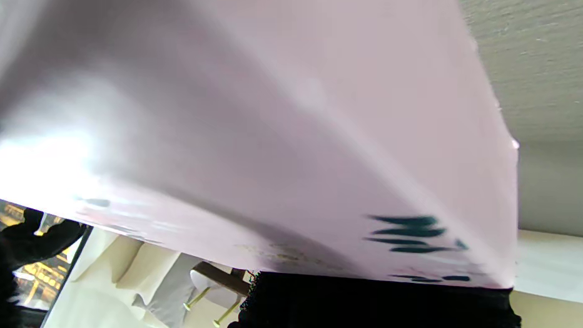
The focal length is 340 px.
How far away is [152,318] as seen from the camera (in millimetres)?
614

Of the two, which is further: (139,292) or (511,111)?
(139,292)

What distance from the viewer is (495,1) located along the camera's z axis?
0.142 m

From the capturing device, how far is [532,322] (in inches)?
13.18

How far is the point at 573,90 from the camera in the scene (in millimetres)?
170

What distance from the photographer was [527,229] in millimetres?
387

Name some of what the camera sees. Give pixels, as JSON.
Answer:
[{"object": "pink box", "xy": [247, 114]}]

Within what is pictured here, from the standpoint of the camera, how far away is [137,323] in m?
0.637

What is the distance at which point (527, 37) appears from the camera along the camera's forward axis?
0.499 feet

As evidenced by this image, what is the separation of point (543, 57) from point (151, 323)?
68.4 centimetres

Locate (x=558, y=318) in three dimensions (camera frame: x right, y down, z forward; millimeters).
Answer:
(264, 153, 324)

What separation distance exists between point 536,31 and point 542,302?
314mm

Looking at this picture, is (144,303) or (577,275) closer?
(577,275)

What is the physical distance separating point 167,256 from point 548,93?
0.694m

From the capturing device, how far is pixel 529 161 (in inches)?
9.76

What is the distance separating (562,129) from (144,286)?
71.5 cm

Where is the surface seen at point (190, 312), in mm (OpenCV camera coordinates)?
(-178, 261, 579)

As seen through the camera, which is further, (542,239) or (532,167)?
(542,239)
